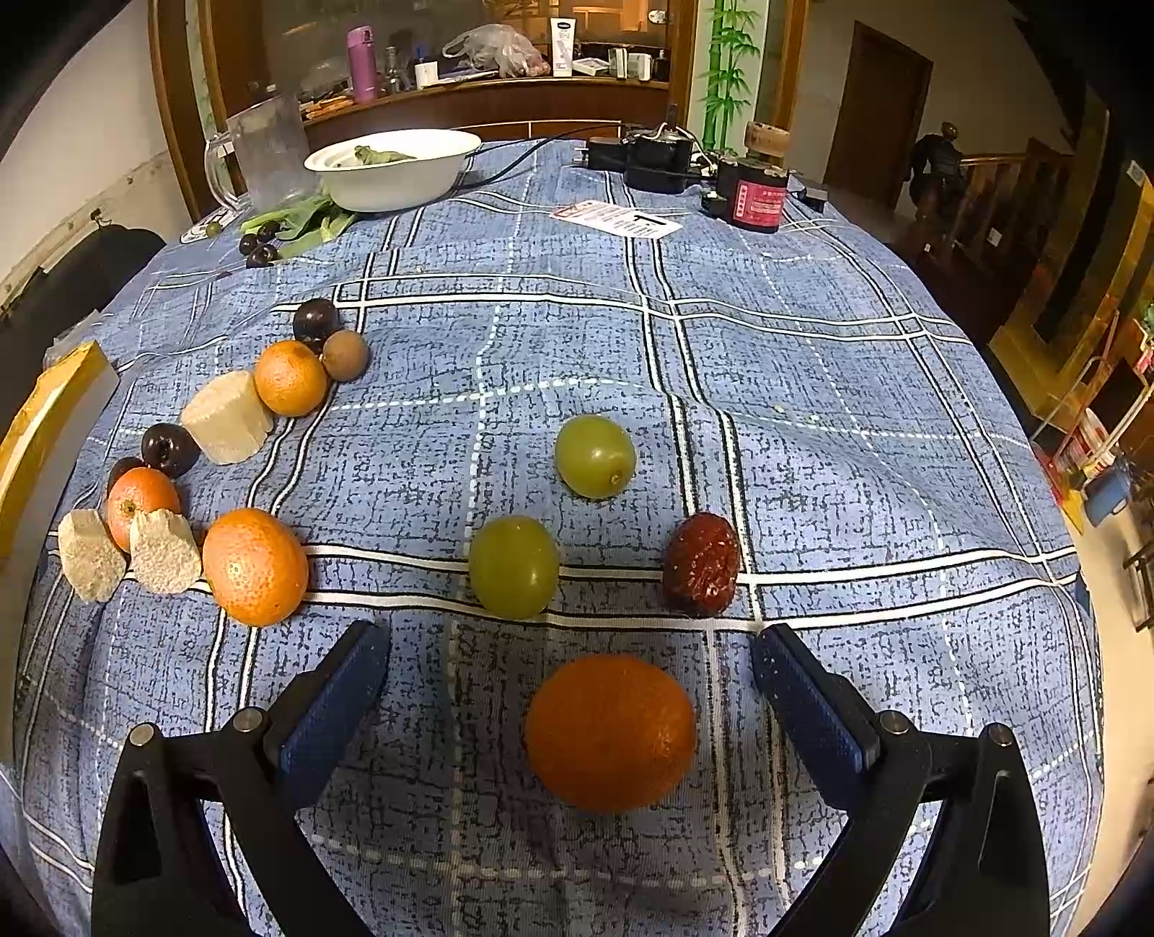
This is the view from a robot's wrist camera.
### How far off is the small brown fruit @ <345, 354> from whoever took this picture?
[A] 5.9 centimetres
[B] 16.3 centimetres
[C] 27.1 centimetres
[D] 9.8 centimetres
[B] 16.3 centimetres

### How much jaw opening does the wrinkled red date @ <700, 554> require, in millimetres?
20 millimetres

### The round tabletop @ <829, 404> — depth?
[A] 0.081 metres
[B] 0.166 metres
[B] 0.166 metres

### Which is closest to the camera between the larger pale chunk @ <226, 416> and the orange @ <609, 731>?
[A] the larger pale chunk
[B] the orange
[B] the orange

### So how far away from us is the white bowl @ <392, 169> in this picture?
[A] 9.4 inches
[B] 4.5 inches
[A] 9.4 inches

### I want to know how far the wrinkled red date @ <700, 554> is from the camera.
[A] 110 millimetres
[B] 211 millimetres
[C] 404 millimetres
[A] 110 millimetres

